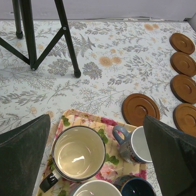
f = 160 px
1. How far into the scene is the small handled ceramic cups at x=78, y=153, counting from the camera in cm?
33.7 centimeters
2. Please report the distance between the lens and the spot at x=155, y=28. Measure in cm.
65.4 centimeters
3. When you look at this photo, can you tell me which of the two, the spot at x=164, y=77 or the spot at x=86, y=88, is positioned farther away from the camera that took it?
the spot at x=164, y=77
